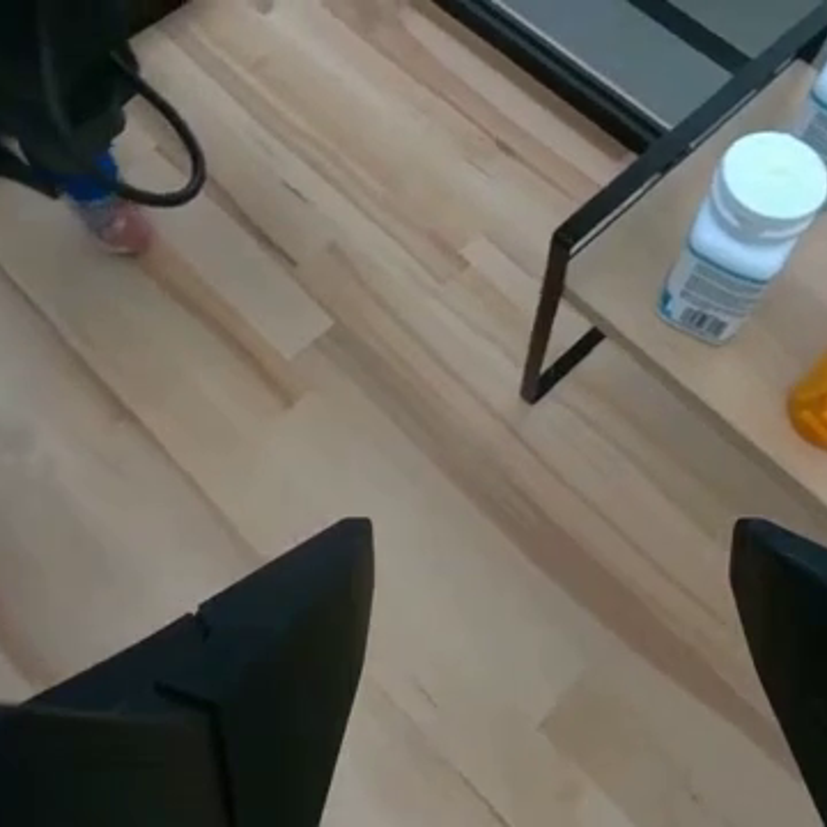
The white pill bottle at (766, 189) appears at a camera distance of 10 inches.
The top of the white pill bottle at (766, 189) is 9 inches above the work surface.
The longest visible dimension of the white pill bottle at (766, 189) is 4 inches.
